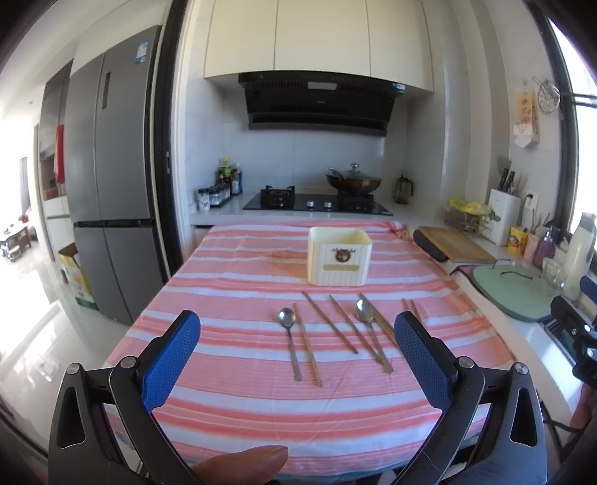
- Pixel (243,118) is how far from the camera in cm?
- 133.9 cm.
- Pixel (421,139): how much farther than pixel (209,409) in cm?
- 87.7 cm.
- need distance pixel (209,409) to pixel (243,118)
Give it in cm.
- 155.5 cm.
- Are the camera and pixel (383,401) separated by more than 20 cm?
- Yes.
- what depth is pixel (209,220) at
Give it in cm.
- 102.0 cm.
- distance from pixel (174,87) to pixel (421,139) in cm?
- 135.5 cm.
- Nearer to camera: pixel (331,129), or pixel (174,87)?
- Pixel (174,87).
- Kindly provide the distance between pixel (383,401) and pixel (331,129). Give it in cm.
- 140.4 cm.
